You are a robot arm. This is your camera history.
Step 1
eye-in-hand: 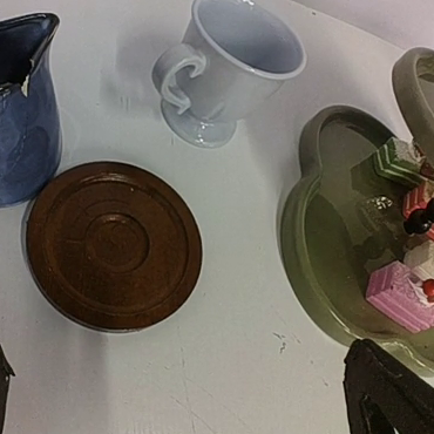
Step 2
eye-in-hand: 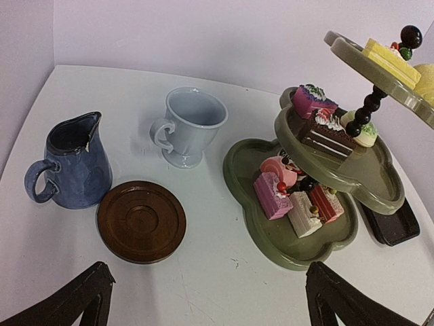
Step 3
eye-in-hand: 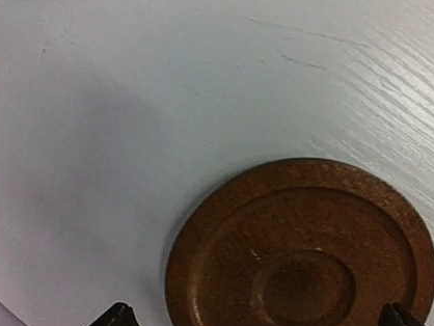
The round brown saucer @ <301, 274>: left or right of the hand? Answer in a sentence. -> Aligning the TCP with the round brown saucer @ <301, 274> requires a shift to the right.
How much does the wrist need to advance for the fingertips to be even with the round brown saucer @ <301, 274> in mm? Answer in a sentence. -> Depth-wise, along the approach, the round brown saucer @ <301, 274> lies in front of the fingers by 36mm.
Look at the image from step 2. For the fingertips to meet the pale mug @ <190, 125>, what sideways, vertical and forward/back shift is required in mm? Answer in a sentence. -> To bring the fingertips to the pale mug @ <190, 125>, the gripper must move 25mm left, 6mm up and 206mm forward.
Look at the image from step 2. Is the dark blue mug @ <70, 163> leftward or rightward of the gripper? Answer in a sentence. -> Relative to my fingers, the dark blue mug @ <70, 163> is on my left.
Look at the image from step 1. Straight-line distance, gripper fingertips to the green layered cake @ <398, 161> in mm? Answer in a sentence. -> The green layered cake @ <398, 161> is located 343mm from the end effector's fingertips.
